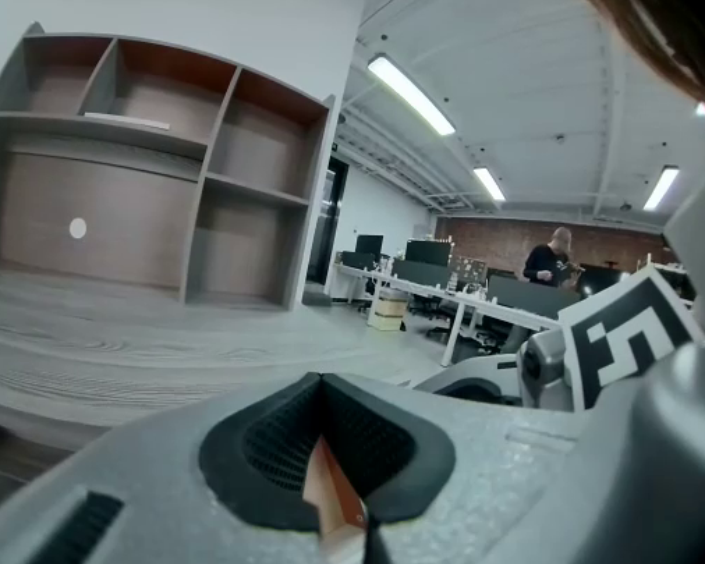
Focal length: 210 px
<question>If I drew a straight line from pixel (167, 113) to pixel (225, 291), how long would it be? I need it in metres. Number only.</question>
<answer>0.5</answer>
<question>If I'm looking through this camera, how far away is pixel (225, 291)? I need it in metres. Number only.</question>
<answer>0.5</answer>
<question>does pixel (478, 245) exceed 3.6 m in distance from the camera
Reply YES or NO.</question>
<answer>YES.</answer>
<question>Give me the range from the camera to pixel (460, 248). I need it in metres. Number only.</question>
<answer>5.1</answer>
